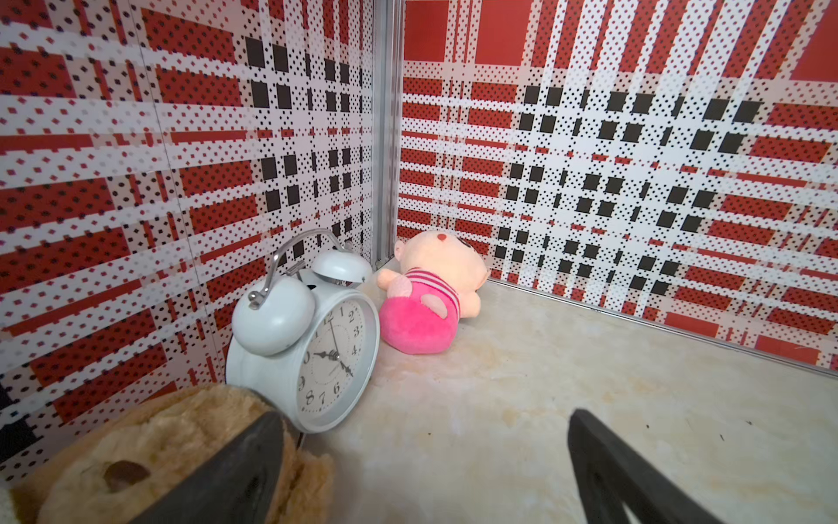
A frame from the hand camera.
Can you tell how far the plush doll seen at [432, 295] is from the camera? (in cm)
30.4 cm

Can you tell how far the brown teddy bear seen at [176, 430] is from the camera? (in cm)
14.1 cm

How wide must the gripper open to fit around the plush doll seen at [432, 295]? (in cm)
11.1 cm

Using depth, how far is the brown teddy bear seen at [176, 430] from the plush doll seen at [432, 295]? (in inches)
8.3 in

